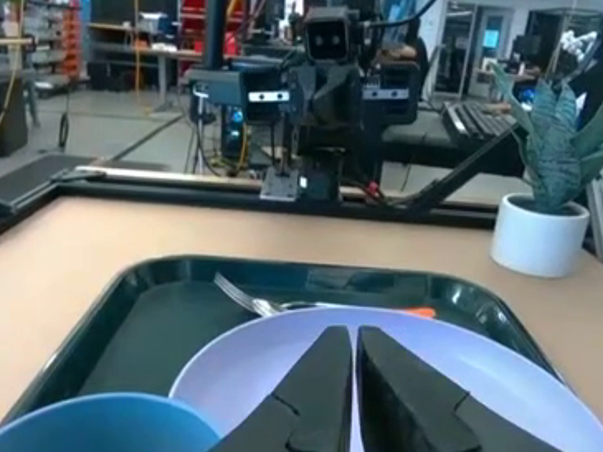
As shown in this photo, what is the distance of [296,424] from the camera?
0.064 metres

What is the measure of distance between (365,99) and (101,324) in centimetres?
35.1

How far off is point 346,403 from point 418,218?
0.766 metres

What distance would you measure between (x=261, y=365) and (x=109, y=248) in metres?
0.326

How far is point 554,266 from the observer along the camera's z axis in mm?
642

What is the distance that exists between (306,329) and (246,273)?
0.564 ft

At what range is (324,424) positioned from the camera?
0.064 metres

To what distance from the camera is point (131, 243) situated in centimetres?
66.2

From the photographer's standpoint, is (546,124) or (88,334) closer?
(88,334)

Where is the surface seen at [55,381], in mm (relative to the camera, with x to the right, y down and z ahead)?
(-164, 104, 351)

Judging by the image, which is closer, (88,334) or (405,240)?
(88,334)

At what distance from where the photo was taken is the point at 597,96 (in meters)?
0.731

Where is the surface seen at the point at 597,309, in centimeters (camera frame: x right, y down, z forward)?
(32.0, 9.1, 57.0)

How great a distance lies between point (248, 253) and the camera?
2.139ft

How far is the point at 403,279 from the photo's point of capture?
57.3 cm

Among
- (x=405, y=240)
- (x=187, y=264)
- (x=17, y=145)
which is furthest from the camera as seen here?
(x=17, y=145)

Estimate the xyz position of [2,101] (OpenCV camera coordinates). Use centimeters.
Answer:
(-246.0, -102.1, 445.6)

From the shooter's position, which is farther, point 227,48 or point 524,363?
point 227,48

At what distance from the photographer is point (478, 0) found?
4343 millimetres

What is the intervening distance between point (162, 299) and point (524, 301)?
0.382 meters

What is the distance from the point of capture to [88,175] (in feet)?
2.900

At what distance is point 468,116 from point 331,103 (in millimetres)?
819

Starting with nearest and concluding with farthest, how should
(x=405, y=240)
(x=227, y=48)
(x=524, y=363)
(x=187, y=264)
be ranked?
(x=524, y=363)
(x=187, y=264)
(x=405, y=240)
(x=227, y=48)
